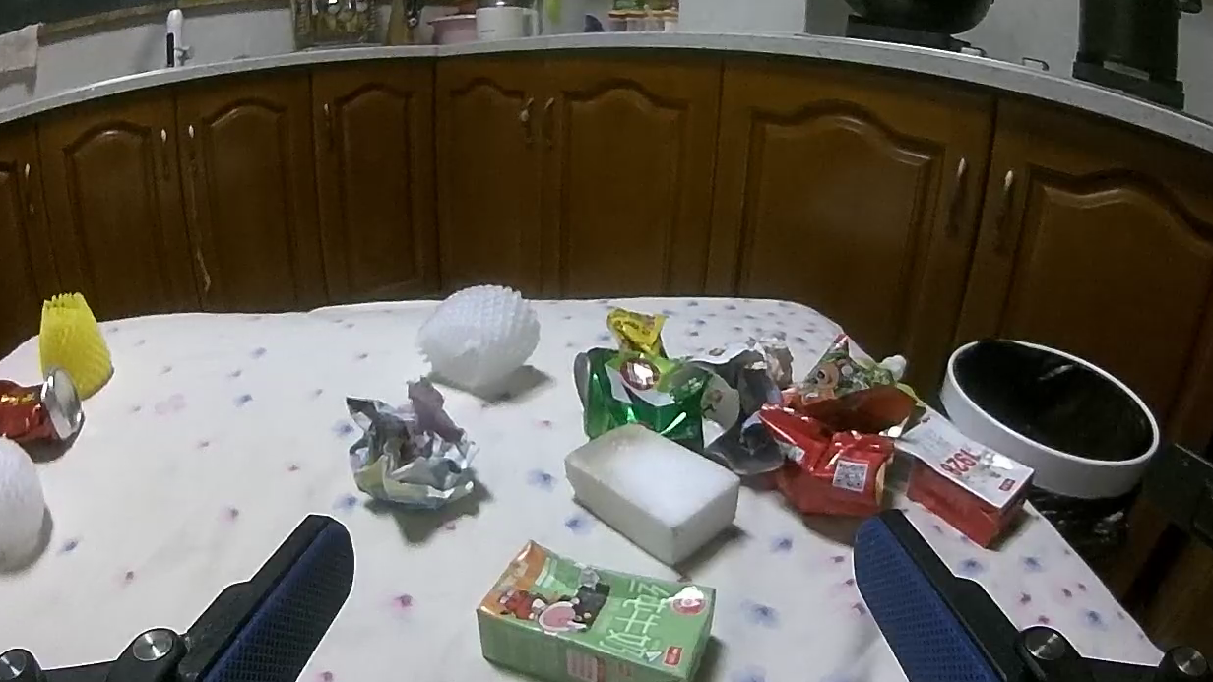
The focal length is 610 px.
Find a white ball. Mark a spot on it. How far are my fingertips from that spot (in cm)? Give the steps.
Where the fingertips would meet: at (601, 506), depth ≈ 13.1 cm
White ball: at (478, 338), depth ≈ 39.6 cm
Forward = object depth - fingertip depth = 39.6 - 13.1 = 26.5 cm
Right of the fingertips ≈ -8.1 cm
Down from the fingertips ≈ -4.1 cm
Distance = √(forward² + right² + down²) = √(26.5² + (-8.1)² + (-4.1)²) = 28.0 cm
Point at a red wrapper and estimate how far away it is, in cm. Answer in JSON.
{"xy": [834, 470], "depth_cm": 27.5}
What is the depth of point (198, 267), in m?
1.182
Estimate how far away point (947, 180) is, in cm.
72.0
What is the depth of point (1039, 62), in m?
0.868
